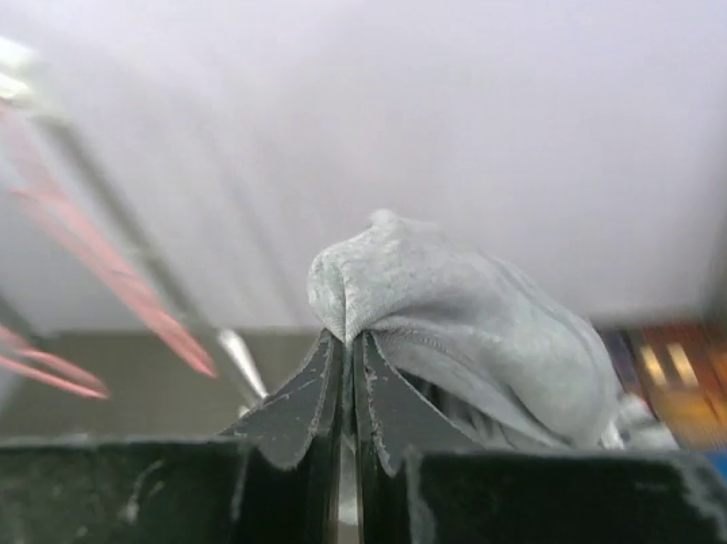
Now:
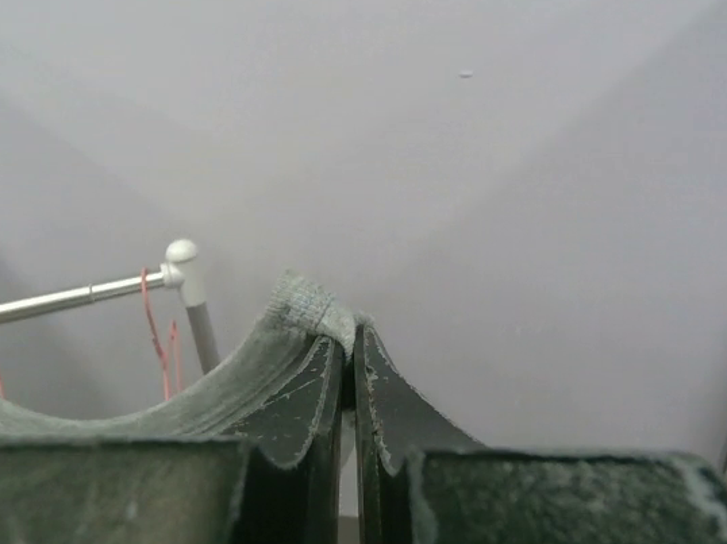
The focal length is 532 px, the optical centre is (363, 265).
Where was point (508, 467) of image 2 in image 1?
on the gripper
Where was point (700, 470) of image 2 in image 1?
on the gripper
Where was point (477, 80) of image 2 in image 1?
out of view
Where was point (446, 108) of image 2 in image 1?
out of view
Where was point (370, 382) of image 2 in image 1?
on the gripper
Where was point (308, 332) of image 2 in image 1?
moved
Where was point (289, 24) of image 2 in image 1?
out of view
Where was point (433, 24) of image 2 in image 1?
out of view
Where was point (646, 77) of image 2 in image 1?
out of view
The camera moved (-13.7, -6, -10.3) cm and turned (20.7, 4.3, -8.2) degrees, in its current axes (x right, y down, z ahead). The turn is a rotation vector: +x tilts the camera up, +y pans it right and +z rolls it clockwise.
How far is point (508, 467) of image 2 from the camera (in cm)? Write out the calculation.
Match in image 1: it moves with the camera, so can't triangulate
Depth ~ 3.3 cm
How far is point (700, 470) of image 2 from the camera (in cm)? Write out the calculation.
Match in image 1: it moves with the camera, so can't triangulate
Depth ~ 3.4 cm
